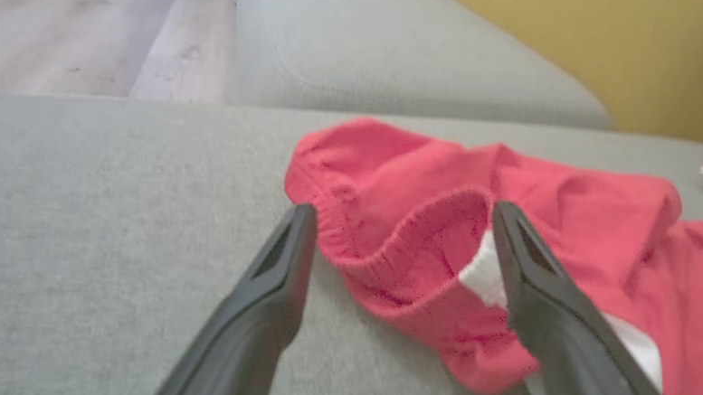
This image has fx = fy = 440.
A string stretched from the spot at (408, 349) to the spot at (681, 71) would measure 705 mm.
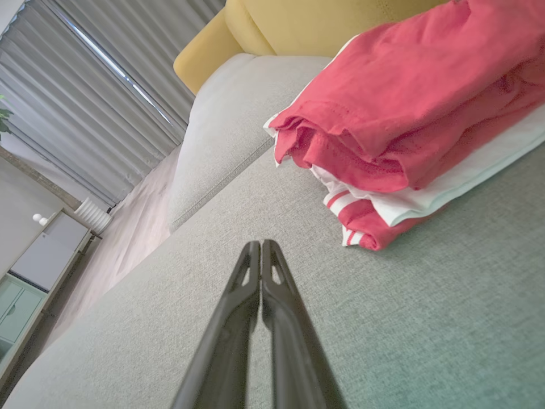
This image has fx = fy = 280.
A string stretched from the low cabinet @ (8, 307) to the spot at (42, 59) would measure 2700 mm.
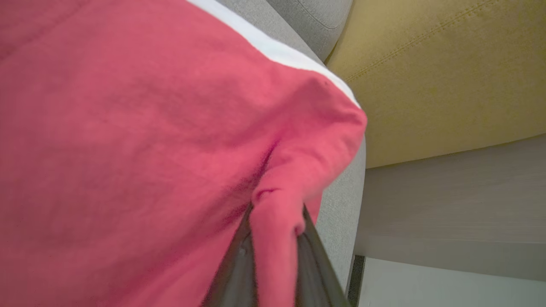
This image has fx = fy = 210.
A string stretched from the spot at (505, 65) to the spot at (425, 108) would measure 112 mm.
